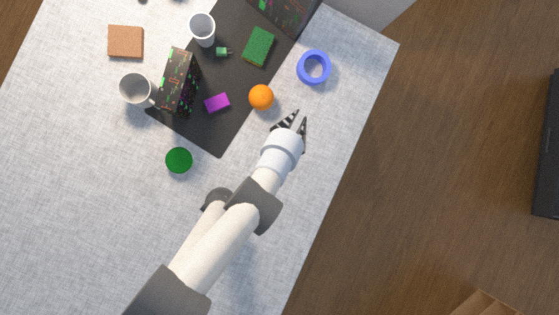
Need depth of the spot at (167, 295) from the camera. 380 mm
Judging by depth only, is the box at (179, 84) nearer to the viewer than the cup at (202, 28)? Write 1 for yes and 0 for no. 1
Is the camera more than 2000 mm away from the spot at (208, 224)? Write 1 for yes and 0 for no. 0
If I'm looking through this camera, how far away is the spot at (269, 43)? 1033 mm
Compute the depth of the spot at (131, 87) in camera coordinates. 1004 mm
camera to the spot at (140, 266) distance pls 1021 mm
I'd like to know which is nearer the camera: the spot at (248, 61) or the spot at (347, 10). The spot at (248, 61)
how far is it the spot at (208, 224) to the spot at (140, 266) 493 mm
